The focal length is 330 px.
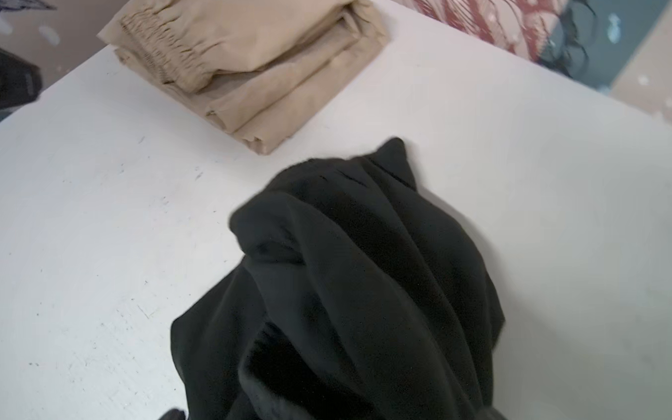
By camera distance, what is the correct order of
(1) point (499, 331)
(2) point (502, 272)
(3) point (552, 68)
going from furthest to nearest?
(3) point (552, 68) > (2) point (502, 272) > (1) point (499, 331)

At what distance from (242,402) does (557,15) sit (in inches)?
19.19

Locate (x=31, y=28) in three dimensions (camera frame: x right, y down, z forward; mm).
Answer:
(-432, -239, 485)

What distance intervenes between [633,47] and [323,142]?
34.1 cm

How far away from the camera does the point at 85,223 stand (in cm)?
36.5

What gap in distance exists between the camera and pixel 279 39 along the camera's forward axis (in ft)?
1.349

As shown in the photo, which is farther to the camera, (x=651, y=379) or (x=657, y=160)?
(x=657, y=160)

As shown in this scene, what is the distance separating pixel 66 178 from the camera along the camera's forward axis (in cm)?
39.7

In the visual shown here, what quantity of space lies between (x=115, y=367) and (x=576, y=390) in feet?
1.277

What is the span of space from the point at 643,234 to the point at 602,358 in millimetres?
123

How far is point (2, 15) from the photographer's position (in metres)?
0.457

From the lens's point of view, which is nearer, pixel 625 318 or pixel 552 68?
pixel 625 318

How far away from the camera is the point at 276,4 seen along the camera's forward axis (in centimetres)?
43.5

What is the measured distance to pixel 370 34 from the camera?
1.476ft

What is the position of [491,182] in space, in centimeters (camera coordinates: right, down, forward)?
(16.1, -2.6, 35.0)

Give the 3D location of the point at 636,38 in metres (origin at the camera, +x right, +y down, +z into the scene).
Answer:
(0.313, -0.166, 0.362)

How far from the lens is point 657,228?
12.34 inches

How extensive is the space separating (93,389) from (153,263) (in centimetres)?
11.4

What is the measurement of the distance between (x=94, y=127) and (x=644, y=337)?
24.30 inches

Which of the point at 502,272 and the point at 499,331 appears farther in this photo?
the point at 502,272

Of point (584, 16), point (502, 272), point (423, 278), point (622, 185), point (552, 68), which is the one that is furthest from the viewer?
point (552, 68)

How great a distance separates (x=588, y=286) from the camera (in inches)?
11.55

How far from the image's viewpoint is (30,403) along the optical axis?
0.282 metres
